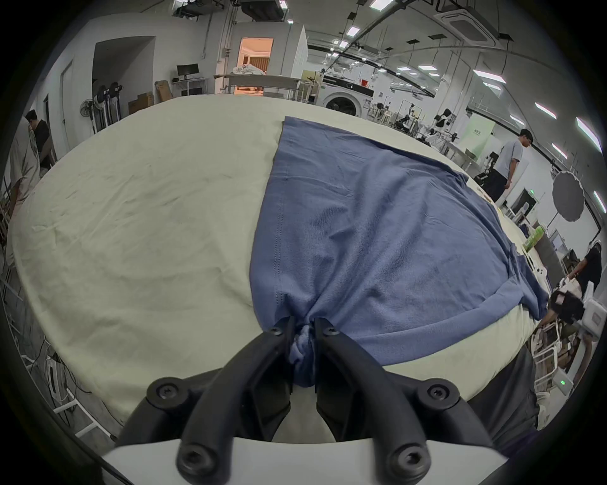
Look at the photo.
Operator: What is the true 3D distance from the spot at pixel (167, 235) to the spot at pixel (382, 238), in centimetres?
Robot: about 20.6 centimeters
Operator: Work out whether the spot at pixel (425, 279) or the spot at pixel (388, 209) is the more distant one.
Robot: the spot at pixel (388, 209)
Operator: Estimate the camera's range to the spot at pixel (362, 305). (Unit: centimetres)
Robot: about 14.0 centimeters
Operator: How far is the spot at pixel (259, 216) from where the picture was taken, in centimetres?
Robot: about 15.3 centimeters
Operator: the depth at the spot at pixel (371, 276), in centimetres?
Robot: about 15.4 centimeters
Operator: Can you measure the spot at pixel (425, 279) to the spot at pixel (259, 216), in centimetres?
Robot: about 18.2 centimeters
Operator: Estimate the camera's range to the spot at pixel (167, 235). (Unit: centimetres)
Robot: about 11.7 centimeters
Operator: Determine the distance from the spot at pixel (362, 305) to the spot at pixel (371, 276). (Unit: centimetres)
Robot: about 2.8 centimeters
